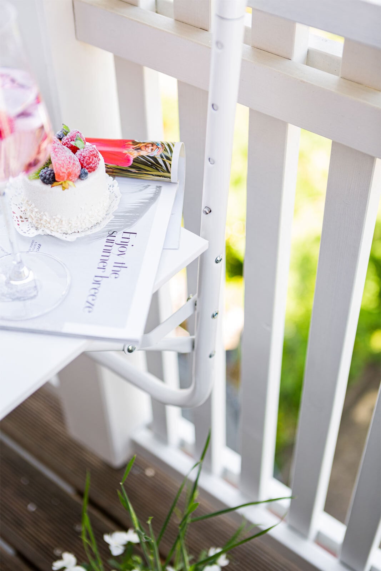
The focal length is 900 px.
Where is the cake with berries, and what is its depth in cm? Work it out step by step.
Location: (68, 187)
Edge pixels: (53, 231), (83, 135)
Size in pixels = sqrt((83 - 53)^2 + (231 - 135)^2) = 101 px
Actual size ≈ 10.3 cm
Depth = focal length * actual size / size in pixels = 900 * 10.3 / 101 = 91.8 cm
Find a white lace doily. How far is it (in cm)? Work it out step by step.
Location: (34, 231)
Edge pixels: (12, 215), (115, 210)
Size in pixels = sqrt((115 - 12)^2 + (215 - 210)^2) = 103 px
Actual size ≈ 10.9 cm
Depth = focal length * actual size / size in pixels = 900 * 10.9 / 103 = 95.2 cm
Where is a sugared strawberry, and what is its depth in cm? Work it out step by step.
Location: (64, 162)
Edge pixels: (53, 137), (72, 180)
Size in pixels = sqrt((72 - 53)^2 + (180 - 137)^2) = 47 px
Actual size ≈ 4.7 cm
Depth = focal length * actual size / size in pixels = 900 * 4.7 / 47 = 90.0 cm
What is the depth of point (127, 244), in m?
0.92
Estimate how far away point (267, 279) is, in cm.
115.7
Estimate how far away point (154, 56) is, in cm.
104.5
